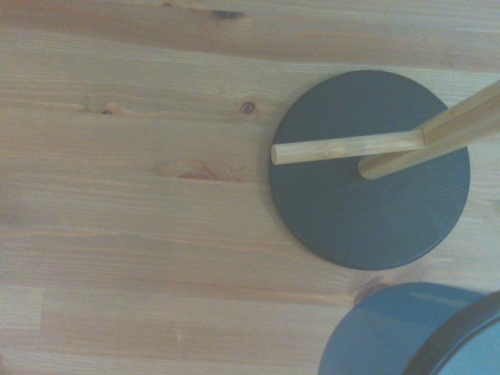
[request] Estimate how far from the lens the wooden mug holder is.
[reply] Around 13.4 inches
